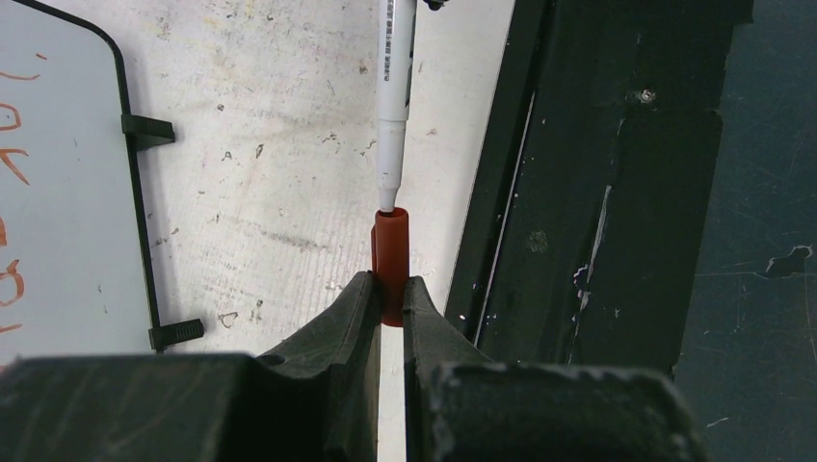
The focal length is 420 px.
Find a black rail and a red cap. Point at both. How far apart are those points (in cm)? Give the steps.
Black rail: at (597, 184), depth ≈ 29.3 cm
Red cap: at (389, 260), depth ≈ 13.8 cm
Difference across the image ≈ 14.8 cm
Depth difference = 29.3 - 13.8 = 15.5 cm
Total distance = √(difference across the image² + depth difference²) = √(14.8² + 15.5²) = 21.4 cm
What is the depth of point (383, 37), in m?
0.112
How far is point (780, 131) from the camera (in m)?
0.292
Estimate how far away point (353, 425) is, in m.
0.069
